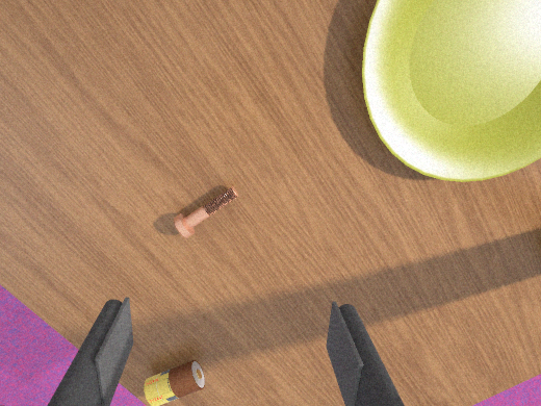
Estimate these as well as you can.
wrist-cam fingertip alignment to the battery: 3 in to the left / 9 in down
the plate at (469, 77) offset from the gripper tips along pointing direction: 9 in
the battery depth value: 17 in
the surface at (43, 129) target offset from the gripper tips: 6 in to the left / 2 in up / 8 in forward
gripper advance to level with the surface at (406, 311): 9 in
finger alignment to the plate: 8 in to the right / 3 in up
